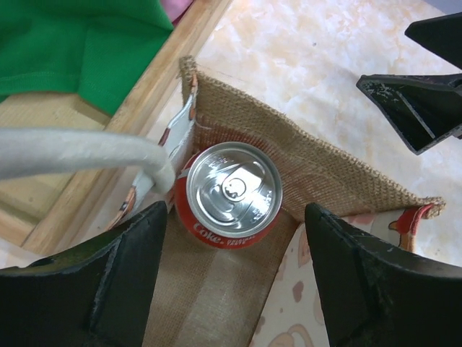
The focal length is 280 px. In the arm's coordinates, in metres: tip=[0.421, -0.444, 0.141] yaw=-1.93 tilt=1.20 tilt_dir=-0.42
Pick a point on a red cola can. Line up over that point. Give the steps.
Red cola can: at (228, 187)
Going straight down, the gripper lands at: (236, 210)
Gap right in the image ≈ -0.004 m
Gap up in the image ≈ 0.011 m
Image right, in the arm's axes = (cos(yaw), sin(yaw)) = (cos(-1.93), sin(-1.93)) = (-0.352, -0.936)
Image up, in the arm's axes = (-sin(yaw), cos(yaw)) = (0.936, -0.352)
Move = gap right × image right + gap up × image up = -0.004 × (-0.352, -0.936) + 0.011 × (0.936, -0.352) = (0.012, 0.000) m
Target = tip + move = (0.421, -0.444) + (0.012, 0.000) = (0.433, -0.444) m
Distance to move = √(0.012² + 0.000²) = 0.012 m
Lined up before moving (within 0.02 m)? 0.012 < 0.02, so yes
